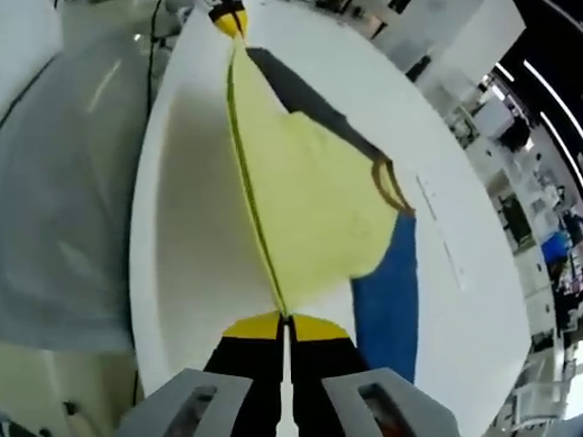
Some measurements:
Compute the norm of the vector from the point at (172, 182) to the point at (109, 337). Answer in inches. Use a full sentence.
The straight-line distance between the point at (172, 182) and the point at (109, 337) is 7.9 inches.
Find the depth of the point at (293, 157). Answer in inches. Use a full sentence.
The distance from the camera to the point at (293, 157) comes out to 14.8 inches.
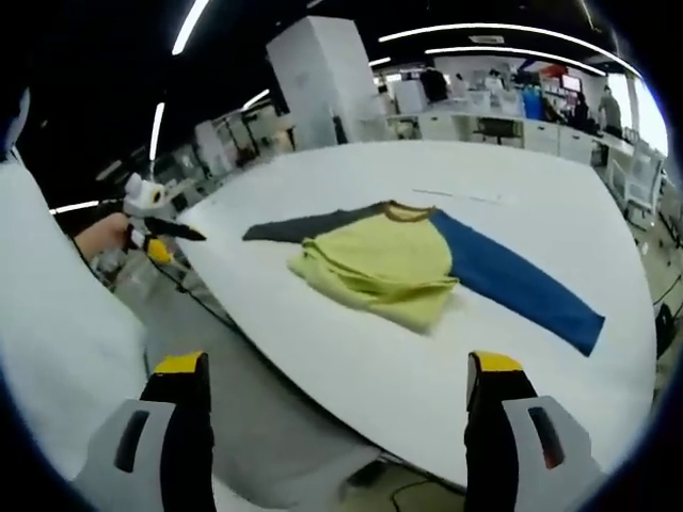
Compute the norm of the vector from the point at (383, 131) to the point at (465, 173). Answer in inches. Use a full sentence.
The straight-line distance between the point at (383, 131) and the point at (465, 173) is 113.1 inches.
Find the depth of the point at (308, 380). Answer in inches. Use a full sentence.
The distance from the camera to the point at (308, 380) comes out to 11.2 inches.
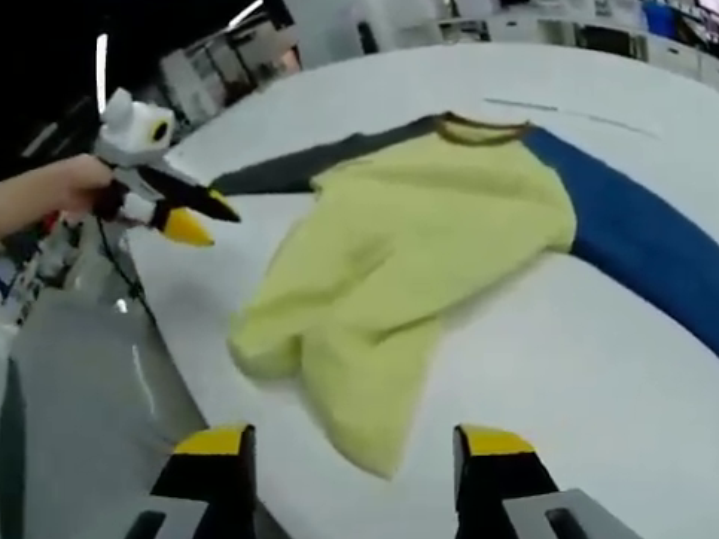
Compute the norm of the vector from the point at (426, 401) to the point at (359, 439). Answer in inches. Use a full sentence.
The straight-line distance between the point at (426, 401) and the point at (359, 439) is 1.8 inches.
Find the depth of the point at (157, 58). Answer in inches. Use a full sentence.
The distance from the camera to the point at (157, 58) comes out to 150.9 inches.
